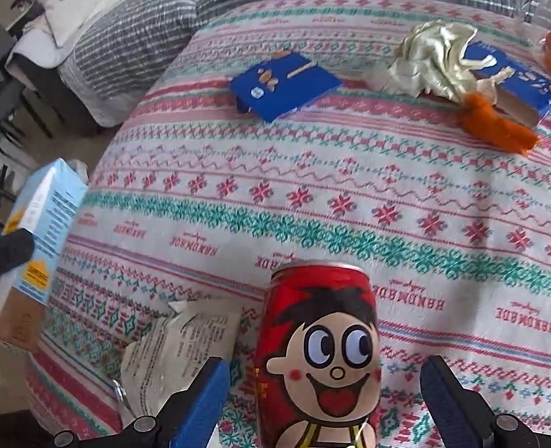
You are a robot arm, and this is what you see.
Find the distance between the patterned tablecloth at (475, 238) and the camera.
It's about 6.1 inches away.
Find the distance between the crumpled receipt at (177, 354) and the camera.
It's about 6.2 inches away.
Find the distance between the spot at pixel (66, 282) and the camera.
It's about 9.4 inches away.
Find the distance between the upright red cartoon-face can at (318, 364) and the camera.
It's about 4.3 inches away.
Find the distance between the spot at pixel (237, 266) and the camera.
It's about 7.6 inches away.
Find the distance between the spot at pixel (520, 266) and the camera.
It's about 5.2 inches away.
